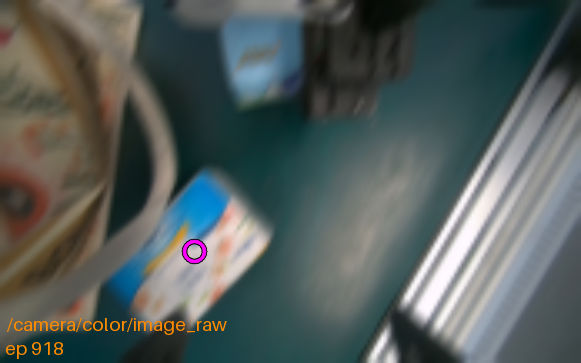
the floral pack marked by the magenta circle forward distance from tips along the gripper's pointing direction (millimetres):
66
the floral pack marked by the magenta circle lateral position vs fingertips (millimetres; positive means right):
-77
